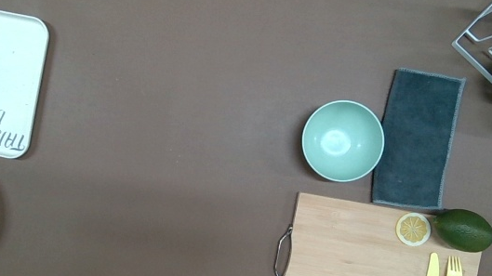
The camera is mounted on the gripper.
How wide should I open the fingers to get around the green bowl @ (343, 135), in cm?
Around 13.1 cm.
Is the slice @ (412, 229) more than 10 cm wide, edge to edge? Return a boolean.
False
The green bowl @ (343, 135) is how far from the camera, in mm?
Around 625 mm.
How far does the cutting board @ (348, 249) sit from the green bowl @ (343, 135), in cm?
Around 20.1 cm.
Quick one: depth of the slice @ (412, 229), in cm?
Around 62.3 cm.
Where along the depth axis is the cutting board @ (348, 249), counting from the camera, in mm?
Around 632 mm.
